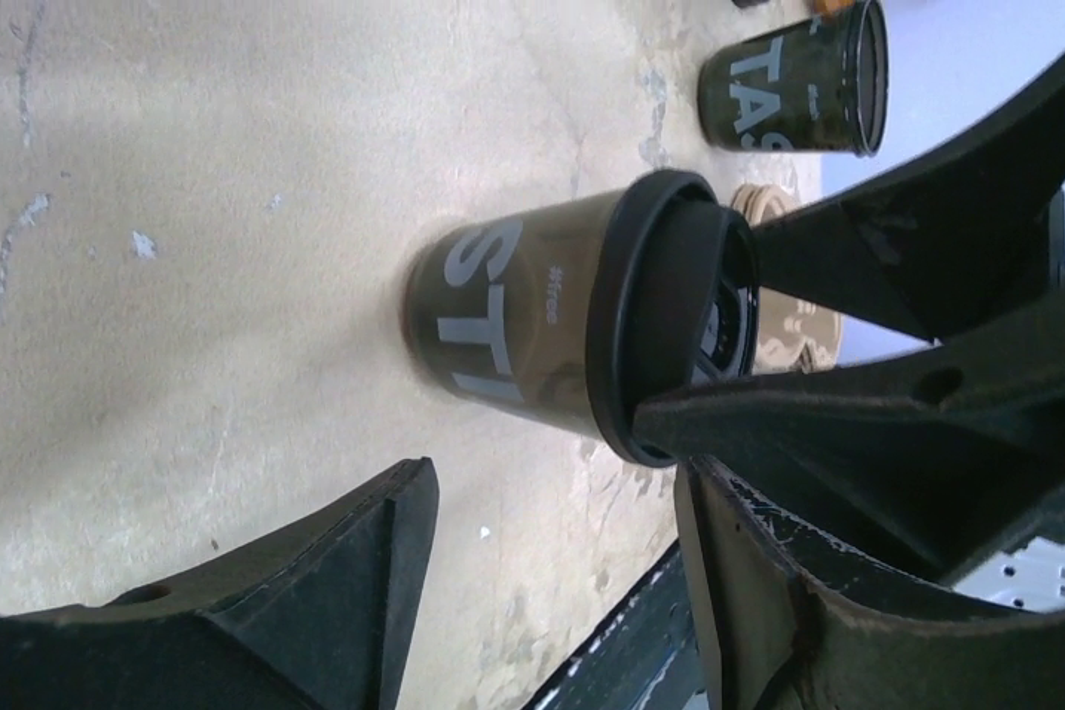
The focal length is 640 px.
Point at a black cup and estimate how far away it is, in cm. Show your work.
Pixel: (793, 85)
Edges: (700, 77), (887, 77)
Size in the image = 887 − 700 = 187 px
True size ≈ 11.1 cm
Distance = focal length × true size ÷ size in the image = 640 × 11.1 ÷ 187 = 38.0 cm
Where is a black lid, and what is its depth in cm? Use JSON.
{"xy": [672, 320], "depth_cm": 16.0}
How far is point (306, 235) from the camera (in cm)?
19.3
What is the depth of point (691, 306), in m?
0.159
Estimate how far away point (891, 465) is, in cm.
13.4
